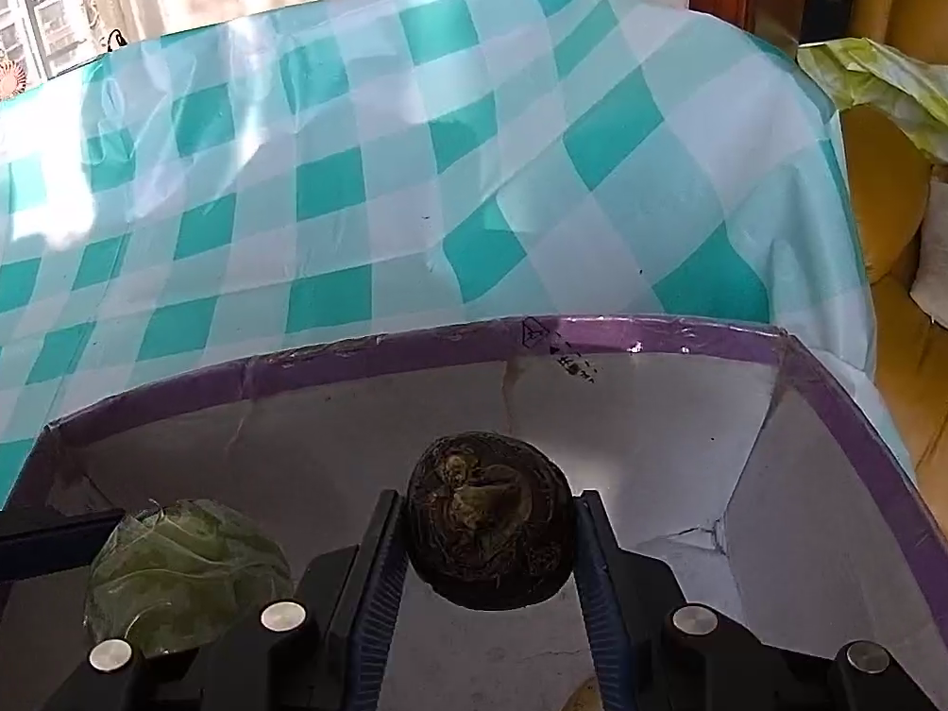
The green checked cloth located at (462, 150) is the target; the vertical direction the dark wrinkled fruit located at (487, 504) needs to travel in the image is up.
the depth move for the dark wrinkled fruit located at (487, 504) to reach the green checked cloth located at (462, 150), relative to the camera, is farther
